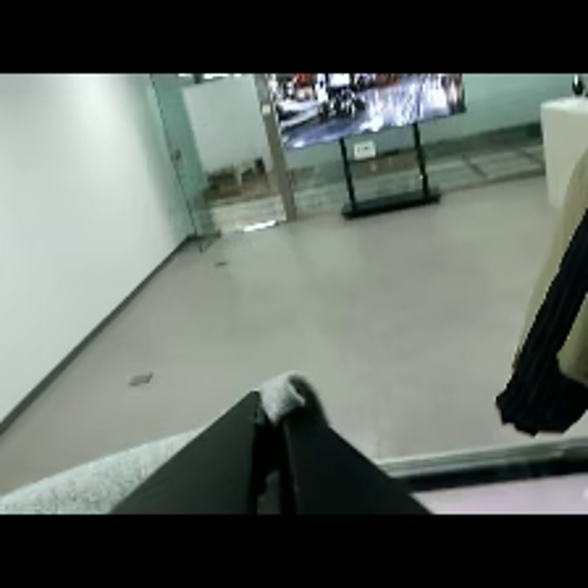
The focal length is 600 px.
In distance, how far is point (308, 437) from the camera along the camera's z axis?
0.158m

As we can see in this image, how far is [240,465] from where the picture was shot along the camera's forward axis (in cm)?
14.1

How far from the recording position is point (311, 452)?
147 mm

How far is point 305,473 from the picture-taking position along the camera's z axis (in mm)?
138

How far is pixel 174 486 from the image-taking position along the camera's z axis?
13.0 centimetres

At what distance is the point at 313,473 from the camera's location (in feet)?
0.447

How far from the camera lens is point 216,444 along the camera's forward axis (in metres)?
0.150

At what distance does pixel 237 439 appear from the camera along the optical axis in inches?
6.09

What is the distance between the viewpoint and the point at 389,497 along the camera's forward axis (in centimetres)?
12.9
